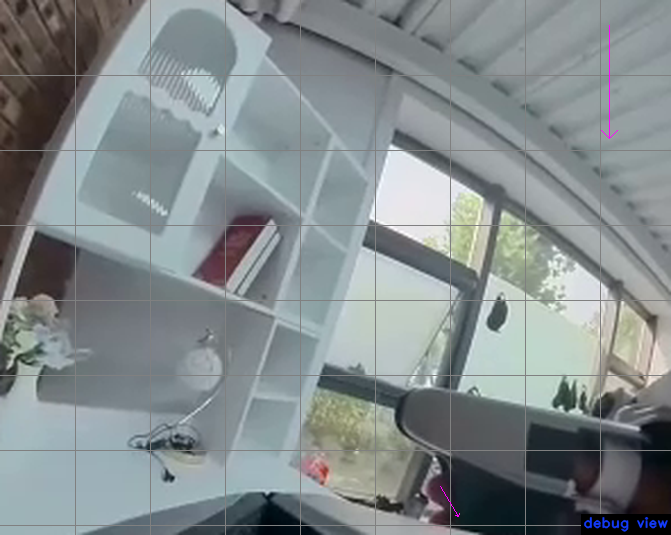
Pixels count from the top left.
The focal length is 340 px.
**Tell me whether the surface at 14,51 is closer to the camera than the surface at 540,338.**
yes

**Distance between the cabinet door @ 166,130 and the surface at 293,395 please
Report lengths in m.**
approx. 0.940 meters

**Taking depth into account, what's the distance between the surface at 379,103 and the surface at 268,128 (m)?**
approx. 0.826 meters

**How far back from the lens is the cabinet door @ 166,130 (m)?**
approx. 0.660 meters

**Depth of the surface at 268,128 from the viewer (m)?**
approx. 1.194 meters

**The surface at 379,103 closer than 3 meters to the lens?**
yes

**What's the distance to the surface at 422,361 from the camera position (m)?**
approx. 2.107 meters

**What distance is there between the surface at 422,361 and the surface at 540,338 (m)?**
approx. 1.063 meters

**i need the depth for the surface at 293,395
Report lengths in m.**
approx. 1.167 meters

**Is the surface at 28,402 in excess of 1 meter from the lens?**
no

